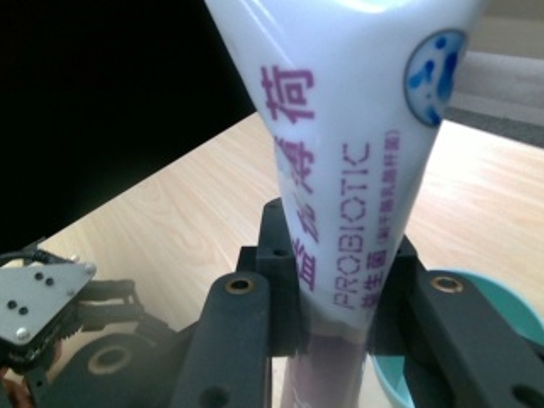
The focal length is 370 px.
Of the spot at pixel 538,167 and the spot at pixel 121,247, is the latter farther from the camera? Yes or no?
Yes.
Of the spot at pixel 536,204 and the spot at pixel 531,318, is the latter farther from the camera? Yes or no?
No.
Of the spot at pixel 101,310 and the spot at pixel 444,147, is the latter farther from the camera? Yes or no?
Yes.
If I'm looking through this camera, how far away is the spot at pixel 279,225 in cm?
Approx. 9.2 cm.
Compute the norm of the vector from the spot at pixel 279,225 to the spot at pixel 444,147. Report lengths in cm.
Approx. 41.3 cm.
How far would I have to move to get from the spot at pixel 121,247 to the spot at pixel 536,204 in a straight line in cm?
Approx. 47.1 cm.
